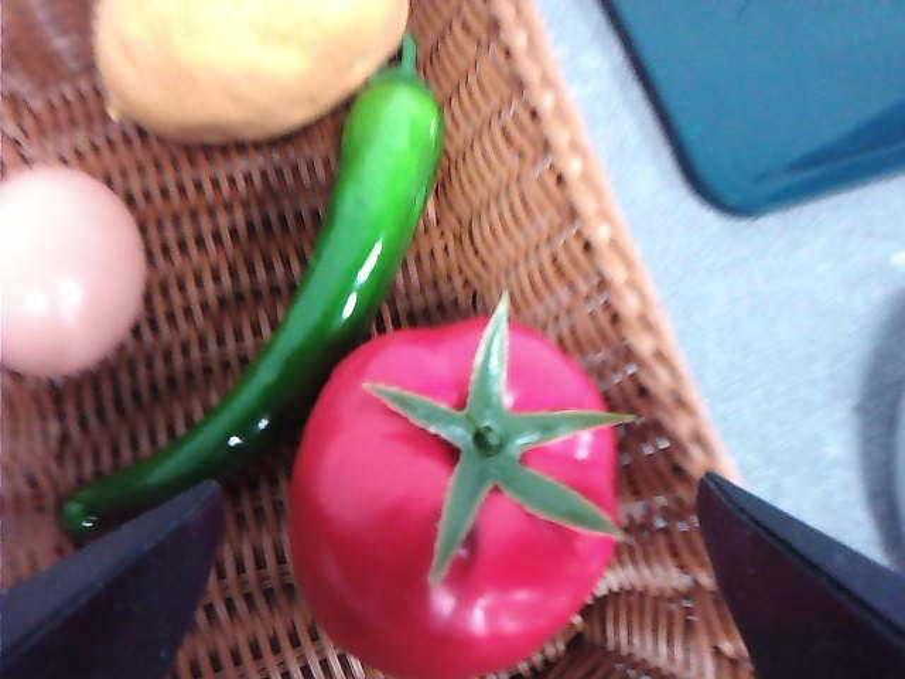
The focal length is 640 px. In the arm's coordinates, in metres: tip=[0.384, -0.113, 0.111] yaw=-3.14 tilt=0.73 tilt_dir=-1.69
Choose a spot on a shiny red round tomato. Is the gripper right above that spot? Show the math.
Shiny red round tomato: pixel (456, 497)
Where the gripper would land: (466, 496)
Gap right in the picture ≈ -0.002 m
Gap up in the picture ≈ 0.000 m
Picture right, in the arm's axes = (cos(yaw), sin(yaw)) = (cos(-3.14), sin(-3.14)) = (-1.000, -0.002)
Picture up, in the arm's axes = (-sin(yaw), cos(yaw)) = (0.002, -1.000)
Move = gap right × picture right + gap up × picture up = -0.002 × (-1.000, -0.002) + 0.000 × (0.002, -1.000) = (0.002, 0.000) m
New position = tip + move = (0.384, -0.113) + (0.002, 0.000) = (0.386, -0.113) m
Length of the move = √(0.002² + 0.000²) = 0.002 m
Lined up (within 0.02 m)? 0.002 < 0.02, so yes
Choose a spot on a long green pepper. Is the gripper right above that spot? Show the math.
Long green pepper: pixel (306, 326)
Where the gripper would land: (466, 496)
Gap right in the picture ≈ -0.041 m
Gap up in the picture ≈ 0.051 m
Picture right, in the arm's axes = (cos(yaw), sin(yaw)) = (cos(-3.14), sin(-3.14)) = (-1.000, -0.002)
Picture up, in the arm's axes = (-sin(yaw), cos(yaw)) = (0.002, -1.000)
Move = gap right × picture right + gap up × picture up = -0.041 × (-1.000, -0.002) + 0.051 × (0.002, -1.000) = (0.041, -0.051) m
New position = tip + move = (0.384, -0.113) + (0.041, -0.051) = (0.425, -0.164) m
Length of the move = √(0.041² + (-0.051)²) = 0.065 m
Lined up (within 0.02 m)? 0.065 ≥ 0.02, so no
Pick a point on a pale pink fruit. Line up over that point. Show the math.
Pale pink fruit: pixel (65, 269)
Where the gripper would land: (466, 496)
Gap right in the picture ≈ -0.100 m
Gap up in the picture ≈ 0.060 m
Picture right, in the arm's axes = (cos(yaw), sin(yaw)) = (cos(-3.14), sin(-3.14)) = (-1.000, -0.002)
Picture up, in the arm's axes = (-sin(yaw), cos(yaw)) = (0.002, -1.000)
Move = gap right × picture right + gap up × picture up = -0.100 × (-1.000, -0.002) + 0.060 × (0.002, -1.000) = (0.100, -0.060) m
New position = tip + move = (0.384, -0.113) + (0.100, -0.060) = (0.484, -0.173) m
Length of the move = √(0.100² + (-0.060)²) = 0.117 m
Lined up to begin with (within 0.02 m)? 0.117 ≥ 0.02, so no
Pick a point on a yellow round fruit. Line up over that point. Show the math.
Yellow round fruit: pixel (239, 58)
Where the gripper would land: (466, 496)
Gap right in the picture ≈ -0.059 m
Gap up in the picture ≈ 0.115 m
Picture right, in the arm's axes = (cos(yaw), sin(yaw)) = (cos(-3.14), sin(-3.14)) = (-1.000, -0.002)
Picture up, in the arm's axes = (-sin(yaw), cos(yaw)) = (0.002, -1.000)
Move = gap right × picture right + gap up × picture up = -0.059 × (-1.000, -0.002) + 0.115 × (0.002, -1.000) = (0.059, -0.115) m
New position = tip + move = (0.384, -0.113) + (0.059, -0.115) = (0.443, -0.228) m
Length of the move = √(0.059² + (-0.115)²) = 0.129 m
Lined up to begin with (within 0.02 m)? 0.129 ≥ 0.02, so no
